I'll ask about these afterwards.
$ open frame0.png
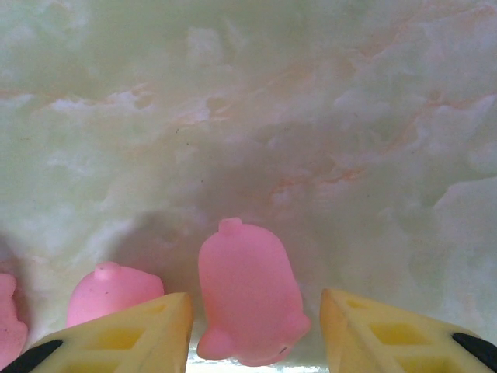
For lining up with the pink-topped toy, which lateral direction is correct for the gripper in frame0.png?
Left

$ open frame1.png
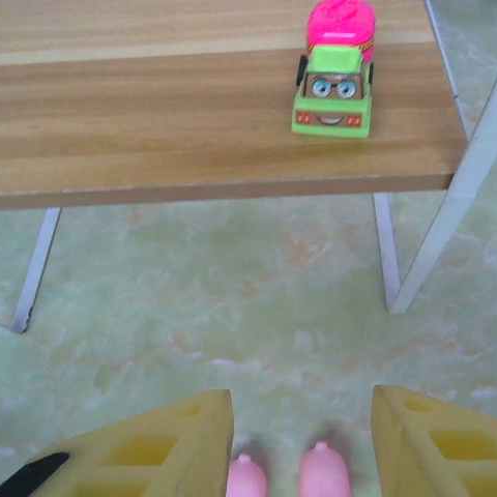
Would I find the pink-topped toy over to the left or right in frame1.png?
Right

